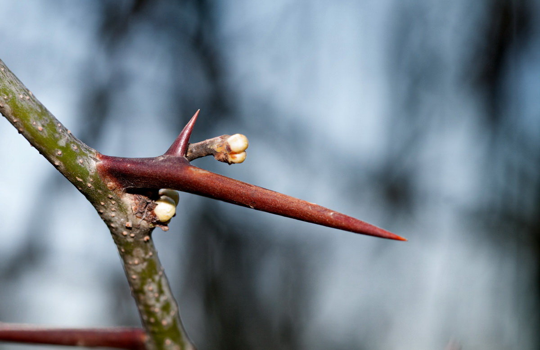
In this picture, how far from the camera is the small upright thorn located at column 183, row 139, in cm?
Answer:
~8.7 cm
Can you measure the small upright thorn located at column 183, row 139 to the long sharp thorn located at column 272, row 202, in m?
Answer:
~0.021 m
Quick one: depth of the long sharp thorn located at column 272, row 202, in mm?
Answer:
~75 mm
